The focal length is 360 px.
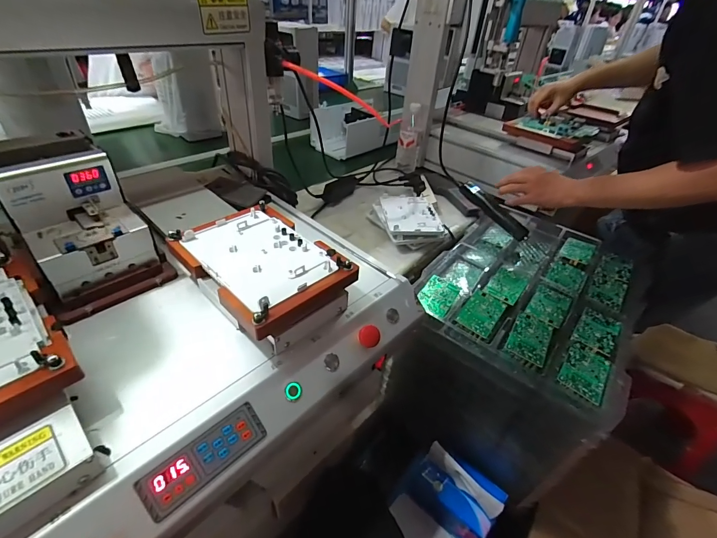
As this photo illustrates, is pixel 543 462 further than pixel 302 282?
Yes

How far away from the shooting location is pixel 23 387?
1.003 ft

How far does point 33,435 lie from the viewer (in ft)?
1.017

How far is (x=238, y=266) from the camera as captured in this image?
45.0cm

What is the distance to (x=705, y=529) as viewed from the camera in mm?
737

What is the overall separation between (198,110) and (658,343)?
64.68 inches

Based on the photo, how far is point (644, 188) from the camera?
60.1 cm

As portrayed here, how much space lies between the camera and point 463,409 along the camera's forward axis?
26.42 inches

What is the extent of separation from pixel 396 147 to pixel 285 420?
92.2 cm

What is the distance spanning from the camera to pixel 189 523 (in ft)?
1.124

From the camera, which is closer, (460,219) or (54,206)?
(54,206)

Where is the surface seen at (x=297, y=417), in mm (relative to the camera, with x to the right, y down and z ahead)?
(-70, 170, 410)

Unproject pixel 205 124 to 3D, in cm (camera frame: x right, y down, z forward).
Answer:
(-55.4, -52.3, 129.7)

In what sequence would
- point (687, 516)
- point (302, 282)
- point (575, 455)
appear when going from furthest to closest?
1. point (687, 516)
2. point (575, 455)
3. point (302, 282)

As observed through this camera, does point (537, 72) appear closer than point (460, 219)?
No

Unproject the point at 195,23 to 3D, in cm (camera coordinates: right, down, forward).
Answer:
(-23.4, -35.3, 51.4)

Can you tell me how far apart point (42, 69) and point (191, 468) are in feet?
3.574

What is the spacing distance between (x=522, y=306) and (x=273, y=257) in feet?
1.486

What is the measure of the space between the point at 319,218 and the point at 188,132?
2.359 feet

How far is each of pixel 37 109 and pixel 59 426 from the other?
1039 millimetres

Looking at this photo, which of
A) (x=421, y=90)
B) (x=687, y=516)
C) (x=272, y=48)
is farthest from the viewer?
(x=421, y=90)

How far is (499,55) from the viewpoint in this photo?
36.14 inches

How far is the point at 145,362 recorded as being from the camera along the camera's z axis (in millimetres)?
409
